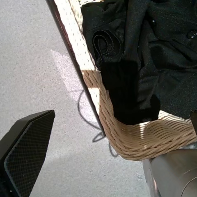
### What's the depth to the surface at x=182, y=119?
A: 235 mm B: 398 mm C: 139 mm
A

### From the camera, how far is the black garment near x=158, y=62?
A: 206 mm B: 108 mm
A

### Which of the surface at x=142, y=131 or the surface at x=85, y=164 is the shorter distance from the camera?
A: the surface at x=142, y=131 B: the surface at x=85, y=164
A

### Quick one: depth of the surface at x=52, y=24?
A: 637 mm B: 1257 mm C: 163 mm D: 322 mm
A

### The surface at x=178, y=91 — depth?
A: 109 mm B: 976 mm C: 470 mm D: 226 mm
D

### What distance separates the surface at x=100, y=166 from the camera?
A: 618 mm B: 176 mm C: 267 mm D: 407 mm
A

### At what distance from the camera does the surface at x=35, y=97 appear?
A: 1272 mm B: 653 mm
B

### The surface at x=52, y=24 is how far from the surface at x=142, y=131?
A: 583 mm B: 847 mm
A

